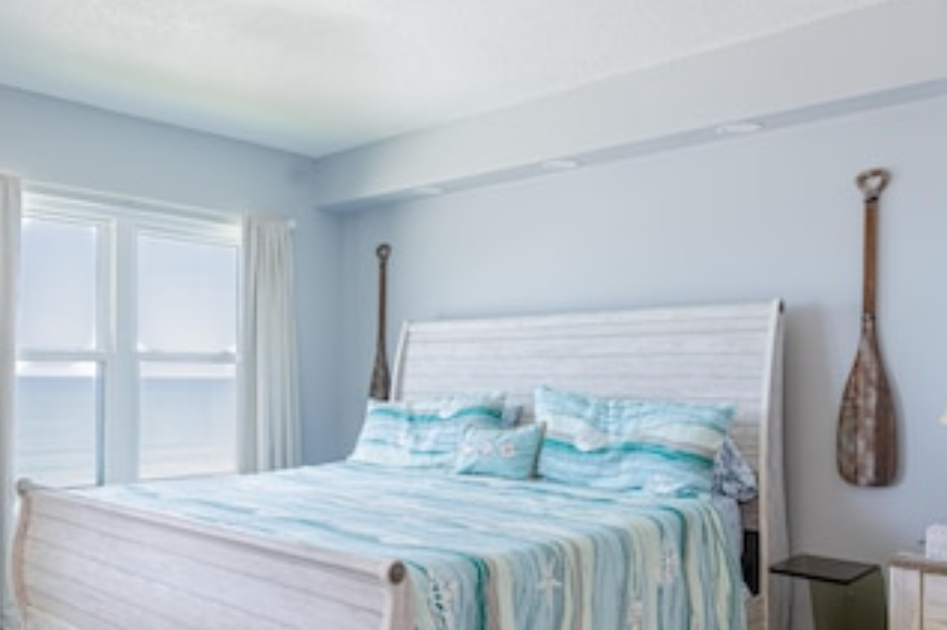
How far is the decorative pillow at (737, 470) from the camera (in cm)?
346.3
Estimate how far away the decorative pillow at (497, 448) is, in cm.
386.7
